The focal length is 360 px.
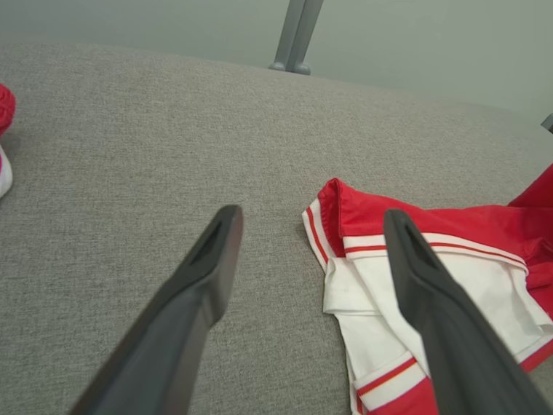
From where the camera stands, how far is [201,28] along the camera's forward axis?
65.7cm

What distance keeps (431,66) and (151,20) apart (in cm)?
61.0

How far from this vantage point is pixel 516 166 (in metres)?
0.419

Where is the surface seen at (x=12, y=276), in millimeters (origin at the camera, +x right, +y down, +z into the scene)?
(-135, 35, 187)

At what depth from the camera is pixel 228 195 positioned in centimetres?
25.9

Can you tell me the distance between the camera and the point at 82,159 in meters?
0.246

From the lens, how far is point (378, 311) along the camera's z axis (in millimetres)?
227

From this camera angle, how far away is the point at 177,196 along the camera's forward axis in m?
0.246

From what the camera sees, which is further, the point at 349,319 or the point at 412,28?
the point at 412,28

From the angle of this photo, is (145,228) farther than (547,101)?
No

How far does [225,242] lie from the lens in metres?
0.094

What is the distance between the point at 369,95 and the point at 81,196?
34.5 cm

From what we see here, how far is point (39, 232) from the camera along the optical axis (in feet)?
0.673

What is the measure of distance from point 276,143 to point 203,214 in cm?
10.7

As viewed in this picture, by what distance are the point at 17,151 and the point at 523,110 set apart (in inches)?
45.92

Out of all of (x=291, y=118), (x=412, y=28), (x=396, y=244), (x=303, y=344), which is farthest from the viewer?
(x=412, y=28)

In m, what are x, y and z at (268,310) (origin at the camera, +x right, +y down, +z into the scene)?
(-0.004, 0.061, 0.213)

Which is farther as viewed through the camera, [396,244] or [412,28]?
[412,28]

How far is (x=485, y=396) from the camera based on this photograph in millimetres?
58

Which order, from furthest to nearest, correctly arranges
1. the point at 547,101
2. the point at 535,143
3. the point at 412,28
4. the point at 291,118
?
the point at 547,101 > the point at 412,28 > the point at 535,143 > the point at 291,118

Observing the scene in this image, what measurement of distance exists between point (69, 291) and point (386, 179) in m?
0.258

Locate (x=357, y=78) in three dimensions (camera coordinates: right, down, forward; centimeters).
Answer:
(18.6, -29.6, 79.3)

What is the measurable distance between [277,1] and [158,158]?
54.1cm
